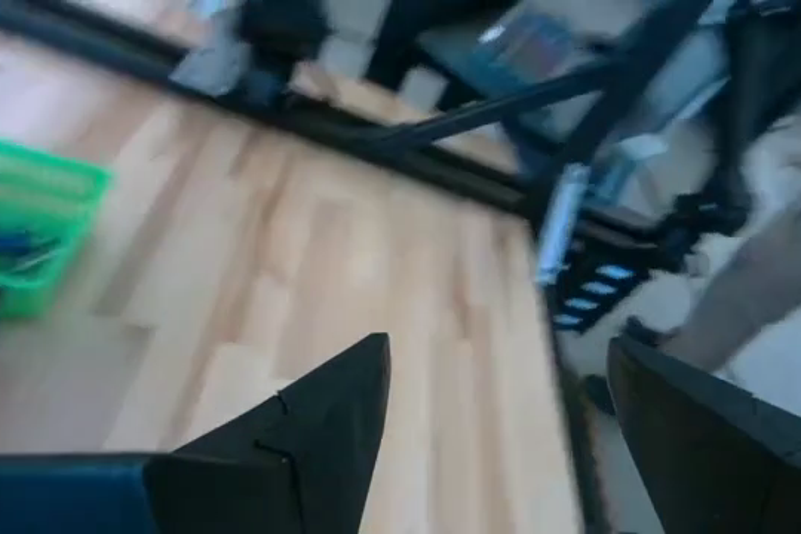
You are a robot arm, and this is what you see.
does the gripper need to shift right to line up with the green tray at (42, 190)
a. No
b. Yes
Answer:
a. No
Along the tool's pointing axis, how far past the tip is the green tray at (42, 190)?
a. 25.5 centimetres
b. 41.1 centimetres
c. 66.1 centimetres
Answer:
a. 25.5 centimetres
